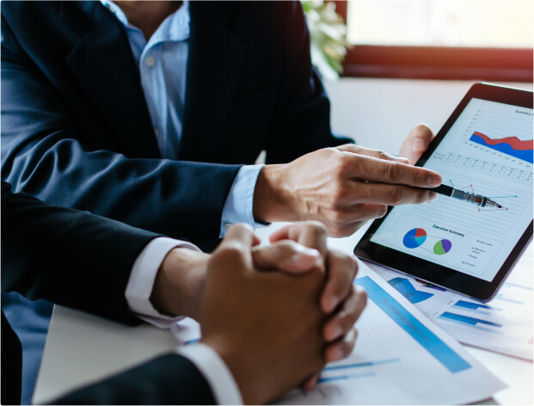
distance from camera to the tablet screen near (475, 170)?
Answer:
It's roughly 724 millimetres from the lens.
